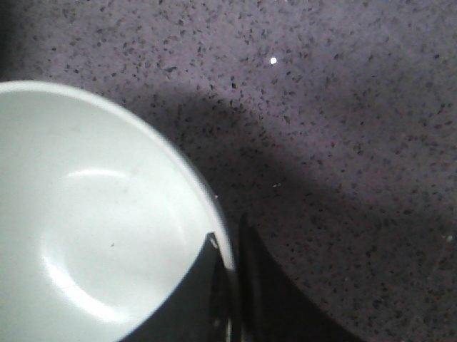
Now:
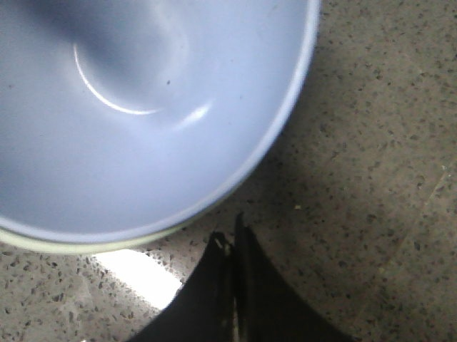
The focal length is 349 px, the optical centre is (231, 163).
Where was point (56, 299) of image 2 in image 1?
out of view
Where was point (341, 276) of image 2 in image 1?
out of view
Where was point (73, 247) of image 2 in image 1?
out of view
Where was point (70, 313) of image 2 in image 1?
out of view
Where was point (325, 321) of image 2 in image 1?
on the gripper
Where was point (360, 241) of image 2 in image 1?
[370, 332]
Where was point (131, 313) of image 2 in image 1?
out of view
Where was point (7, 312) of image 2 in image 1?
out of view
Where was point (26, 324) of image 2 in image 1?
out of view
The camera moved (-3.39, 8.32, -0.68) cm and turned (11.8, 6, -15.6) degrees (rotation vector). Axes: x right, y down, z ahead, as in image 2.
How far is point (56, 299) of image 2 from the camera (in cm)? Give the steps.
Same point in image 1: out of view, so can't triangulate
Depth by eye: about 14.3 cm
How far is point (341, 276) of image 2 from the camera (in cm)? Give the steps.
Same point in image 1: out of view, so can't triangulate
Depth by eye: about 14.3 cm
